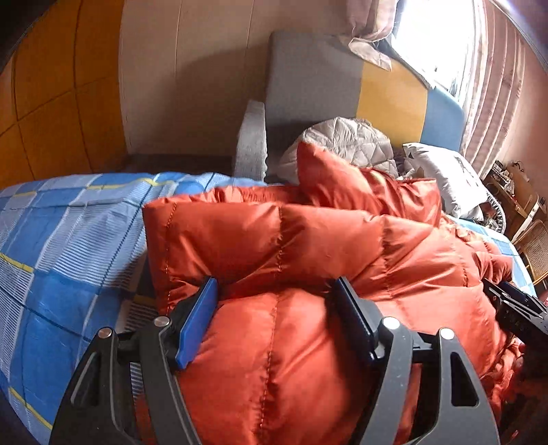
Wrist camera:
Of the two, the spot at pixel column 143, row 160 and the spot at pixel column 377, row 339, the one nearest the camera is the spot at pixel column 377, row 339.
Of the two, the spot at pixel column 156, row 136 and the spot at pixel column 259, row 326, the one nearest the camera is the spot at pixel column 259, row 326.
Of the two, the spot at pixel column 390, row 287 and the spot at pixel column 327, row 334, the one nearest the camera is the spot at pixel column 327, row 334.
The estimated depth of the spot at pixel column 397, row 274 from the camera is 0.11 m.
